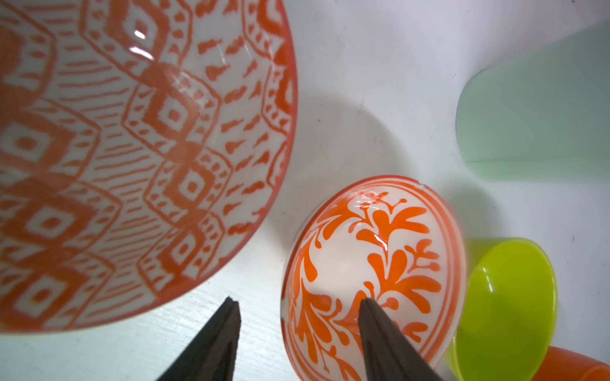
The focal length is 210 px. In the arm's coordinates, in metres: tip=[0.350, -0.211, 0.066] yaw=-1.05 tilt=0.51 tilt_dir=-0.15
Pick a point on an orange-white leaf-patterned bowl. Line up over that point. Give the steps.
Orange-white leaf-patterned bowl: pixel (380, 264)
Going straight down, the gripper lands at: (274, 256)
Gap right in the picture ~ 0.072 m
Gap up in the picture ~ -0.007 m
Picture right, in the arm's axes = (cos(yaw), sin(yaw)) = (cos(-1.05), sin(-1.05)) = (0.498, -0.867)
Picture up, in the arm's axes = (-sin(yaw), cos(yaw)) = (0.867, 0.498)
Move = gap right * picture right + gap up * picture up = 0.072 * (0.498, -0.867) + (-0.007) * (0.867, 0.498) = (0.030, -0.066) m
New position = tip + move = (0.350, -0.211) + (0.030, -0.066) = (0.380, -0.277) m
Length of the move = sqrt(0.030**2 + (-0.066)**2) = 0.072 m
Lined up already (within 0.02 m)? 0.072 >= 0.02, so no
